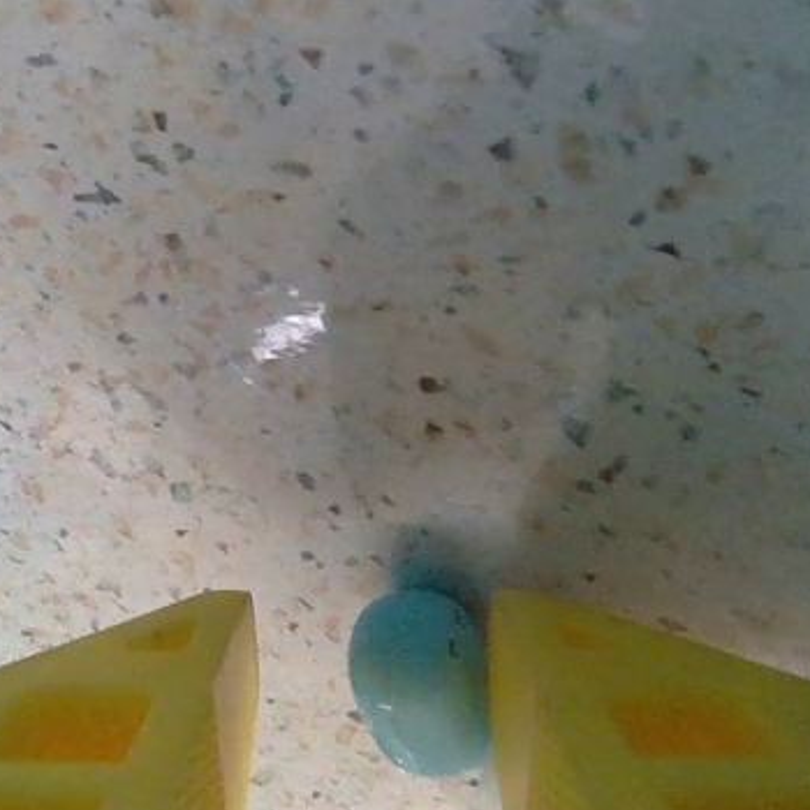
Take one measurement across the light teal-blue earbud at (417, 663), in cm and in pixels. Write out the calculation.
True size ≈ 1.9 cm
Edge pixels: (414, 586), (422, 774)
Apparent size = √((422 - 414)² + (774 - 586)²) = 188 px
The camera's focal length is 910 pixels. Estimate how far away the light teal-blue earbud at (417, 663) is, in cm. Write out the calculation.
Depth = focal length × true size / apparent size = 910 × 1.9 / 188 = 9.2 cm
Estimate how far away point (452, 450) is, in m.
0.090
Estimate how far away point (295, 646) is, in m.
0.116
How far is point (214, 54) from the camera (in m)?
0.078
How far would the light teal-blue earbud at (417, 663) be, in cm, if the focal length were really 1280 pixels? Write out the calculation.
Depth = focal length × true size / apparent size = 1280 × 1.9 / 188 = 12.9 cm
